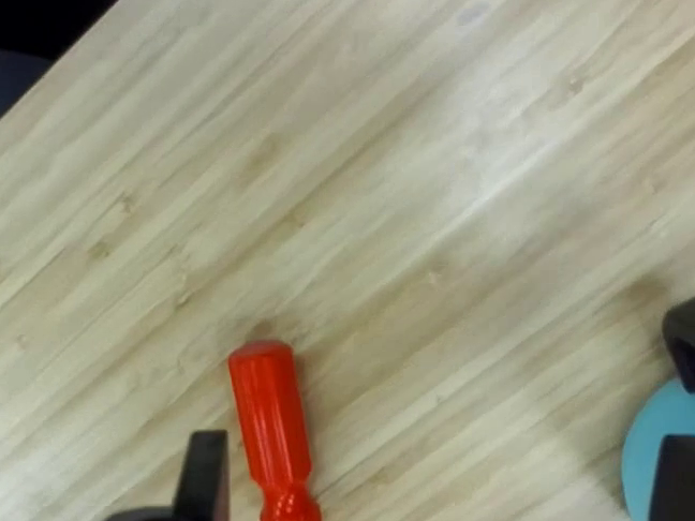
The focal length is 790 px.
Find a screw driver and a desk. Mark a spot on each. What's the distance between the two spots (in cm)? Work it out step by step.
Screw driver: at (282, 463), depth ≈ 31.9 cm
Desk: at (526, 241), depth ≈ 31.4 cm
Gap in the image plane ≈ 13.2 cm
Depth gap = 31.9 − 31.4 = 0.5 cm
Distance = √(gap in the image plane² + depth gap²) = √(13.2² + 0.5²) = 13.2 cm
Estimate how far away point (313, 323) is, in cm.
32.7
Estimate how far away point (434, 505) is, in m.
0.351
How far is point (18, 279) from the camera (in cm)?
32.5
